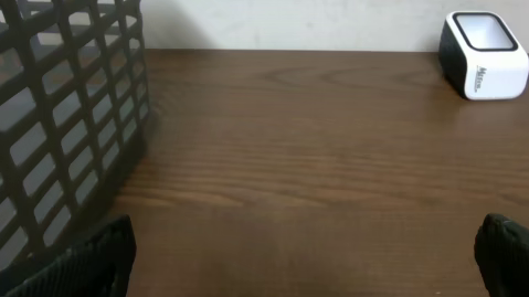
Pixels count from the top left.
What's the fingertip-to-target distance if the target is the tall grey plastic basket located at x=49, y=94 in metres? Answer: Looks like 0.20 meters.
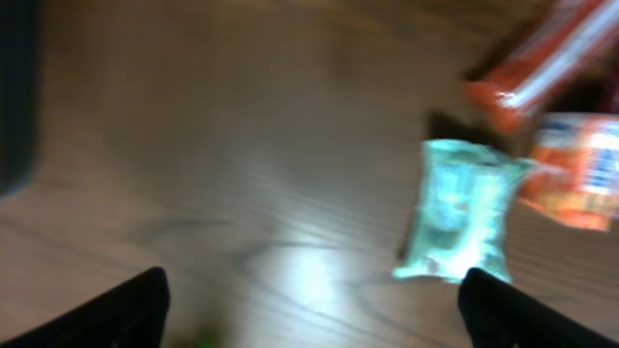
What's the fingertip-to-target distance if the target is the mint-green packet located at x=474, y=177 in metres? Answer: Looks like 0.17 meters.
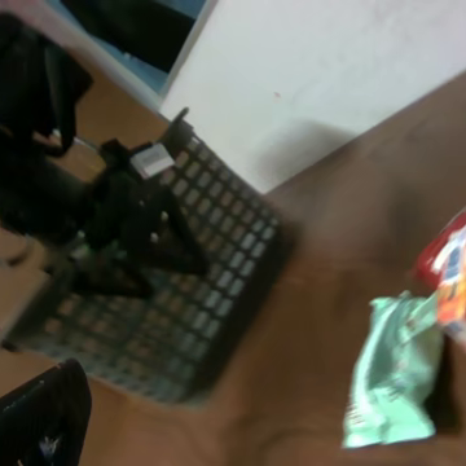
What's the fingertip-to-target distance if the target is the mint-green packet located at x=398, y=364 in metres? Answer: Looks like 0.22 meters.
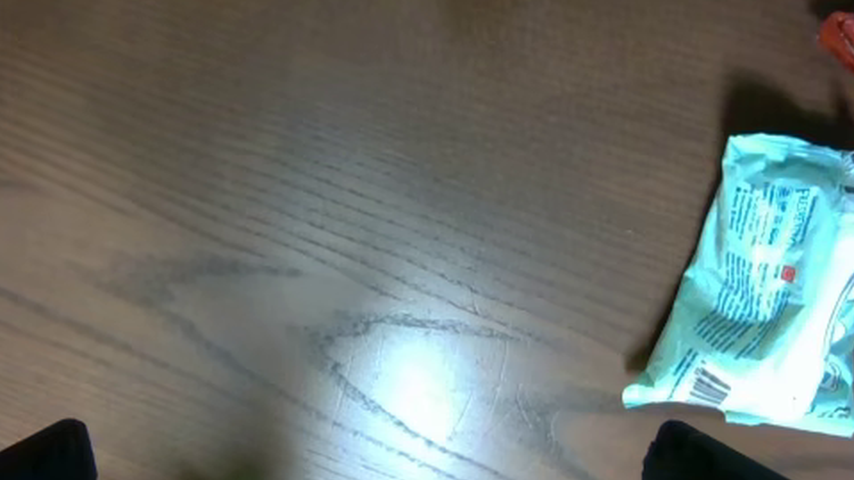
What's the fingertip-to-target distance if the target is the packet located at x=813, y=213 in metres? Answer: Looks like 0.19 meters.
